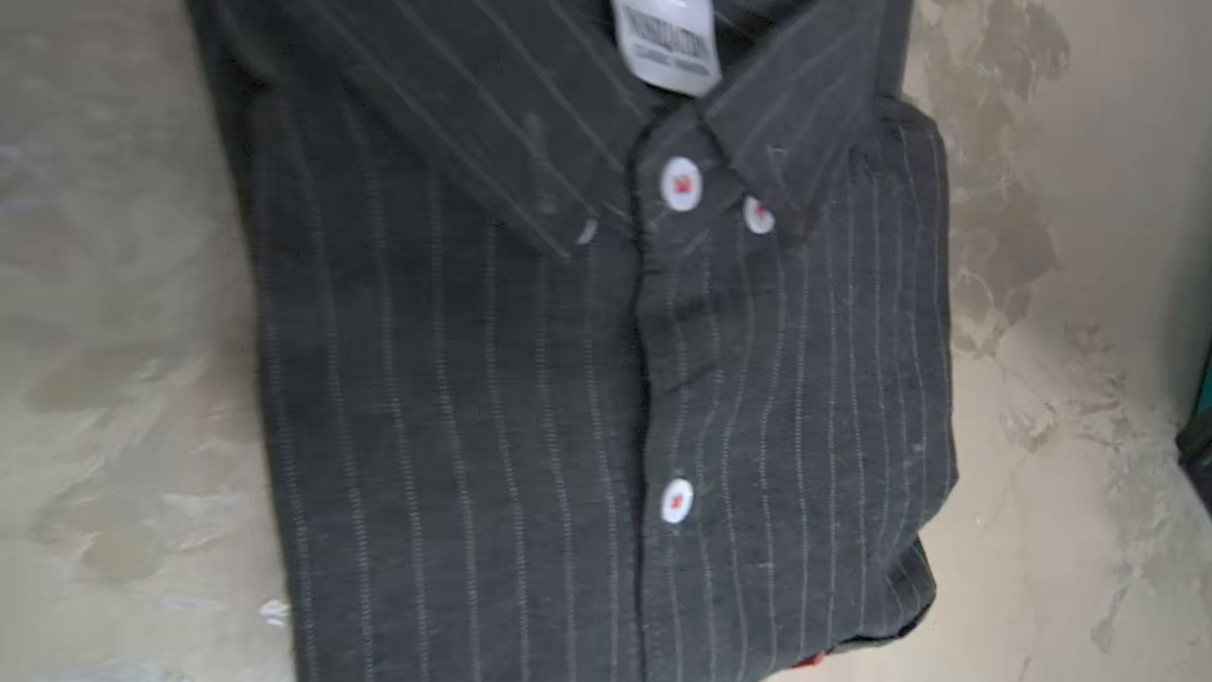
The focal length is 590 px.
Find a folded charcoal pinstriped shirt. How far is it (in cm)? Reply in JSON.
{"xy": [555, 376], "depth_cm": 14.2}
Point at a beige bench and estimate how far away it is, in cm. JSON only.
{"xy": [38, 468], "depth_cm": 13.1}
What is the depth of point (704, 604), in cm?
16.9
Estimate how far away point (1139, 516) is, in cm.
37.6
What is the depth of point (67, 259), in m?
0.128
